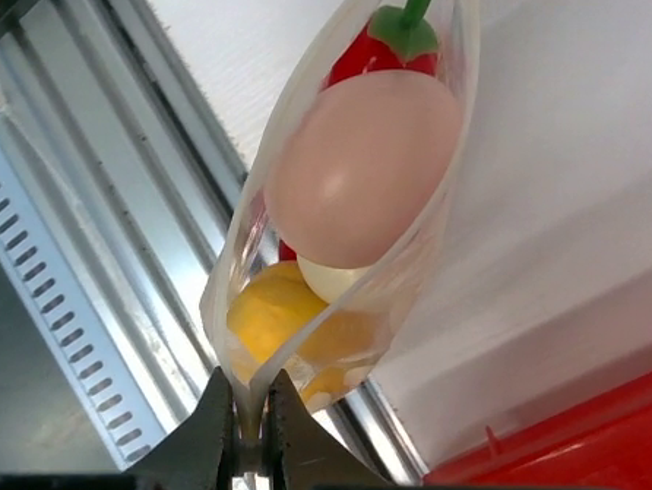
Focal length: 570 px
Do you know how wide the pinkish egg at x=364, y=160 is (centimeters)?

Something like 3.8 centimeters.

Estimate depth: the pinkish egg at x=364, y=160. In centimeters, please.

14.4 centimeters.

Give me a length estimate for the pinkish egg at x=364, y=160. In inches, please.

It's about 2.2 inches long.

